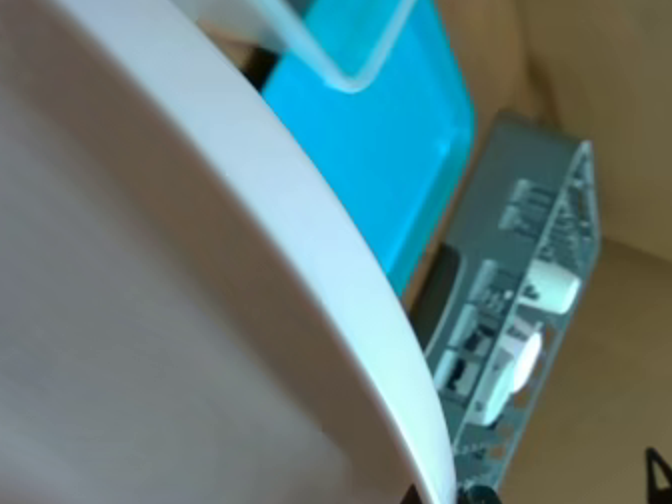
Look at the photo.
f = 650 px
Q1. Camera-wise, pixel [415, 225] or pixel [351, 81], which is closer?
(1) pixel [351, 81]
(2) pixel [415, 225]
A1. 1

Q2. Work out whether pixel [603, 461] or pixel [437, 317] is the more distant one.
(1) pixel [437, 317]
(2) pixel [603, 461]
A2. 2

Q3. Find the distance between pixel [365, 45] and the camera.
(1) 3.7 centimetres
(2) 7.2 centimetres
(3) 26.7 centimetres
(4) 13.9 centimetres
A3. 3

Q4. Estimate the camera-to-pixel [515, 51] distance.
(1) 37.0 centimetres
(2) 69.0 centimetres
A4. 2

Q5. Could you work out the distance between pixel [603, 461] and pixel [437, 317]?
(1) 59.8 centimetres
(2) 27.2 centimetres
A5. 1

